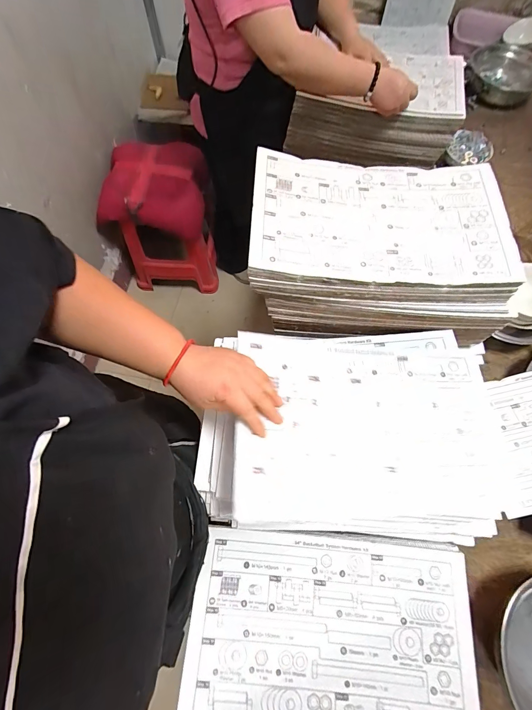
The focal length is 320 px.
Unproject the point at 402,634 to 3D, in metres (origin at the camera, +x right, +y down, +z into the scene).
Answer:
(0.195, 0.398, 0.455)

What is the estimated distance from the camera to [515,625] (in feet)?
1.784

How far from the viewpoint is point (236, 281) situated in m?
1.605

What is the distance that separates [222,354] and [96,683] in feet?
0.953

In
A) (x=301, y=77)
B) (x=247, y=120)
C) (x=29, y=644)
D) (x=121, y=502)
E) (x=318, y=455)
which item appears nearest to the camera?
(x=29, y=644)

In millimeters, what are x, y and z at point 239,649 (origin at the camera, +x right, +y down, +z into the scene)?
(-37, 410, 445)

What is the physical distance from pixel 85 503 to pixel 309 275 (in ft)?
1.249

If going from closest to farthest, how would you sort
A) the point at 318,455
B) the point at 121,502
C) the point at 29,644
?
1. the point at 29,644
2. the point at 121,502
3. the point at 318,455

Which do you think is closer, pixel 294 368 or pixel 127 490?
pixel 127 490

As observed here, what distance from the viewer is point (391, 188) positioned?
0.532 metres

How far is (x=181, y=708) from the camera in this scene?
16.35 inches

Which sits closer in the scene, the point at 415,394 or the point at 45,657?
the point at 45,657

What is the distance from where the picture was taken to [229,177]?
1.183m

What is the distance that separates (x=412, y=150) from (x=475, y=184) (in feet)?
1.236

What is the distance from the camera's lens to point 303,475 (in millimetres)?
408

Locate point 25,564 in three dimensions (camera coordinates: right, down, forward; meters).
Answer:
(-0.118, 0.103, 0.157)

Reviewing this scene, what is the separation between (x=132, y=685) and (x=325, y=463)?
28.2 cm

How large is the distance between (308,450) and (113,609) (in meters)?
0.275

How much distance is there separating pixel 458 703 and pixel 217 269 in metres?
1.535

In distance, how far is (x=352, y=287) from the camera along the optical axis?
1.559 feet

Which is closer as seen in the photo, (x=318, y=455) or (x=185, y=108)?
(x=318, y=455)

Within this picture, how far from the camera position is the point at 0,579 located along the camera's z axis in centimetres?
14.7

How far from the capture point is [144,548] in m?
0.218
